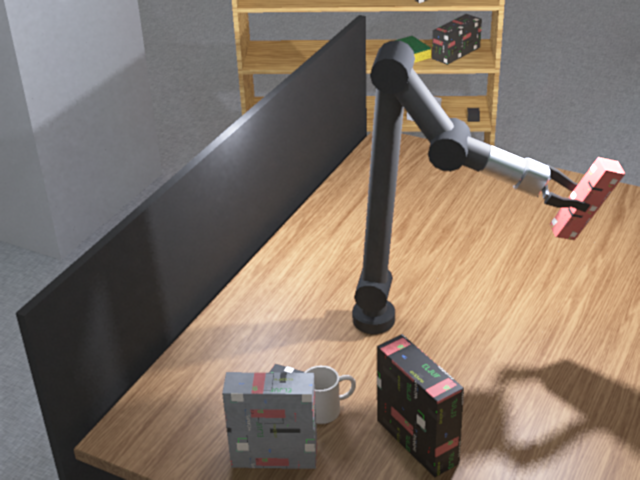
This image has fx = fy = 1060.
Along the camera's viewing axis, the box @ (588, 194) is 1.98 m out.
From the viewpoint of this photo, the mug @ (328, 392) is 2.01 m away.
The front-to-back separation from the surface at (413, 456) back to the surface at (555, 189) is 0.72 m.
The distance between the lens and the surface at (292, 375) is 1.89 m.
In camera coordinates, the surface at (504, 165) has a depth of 1.95 m.
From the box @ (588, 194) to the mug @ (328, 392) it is 0.61 m.
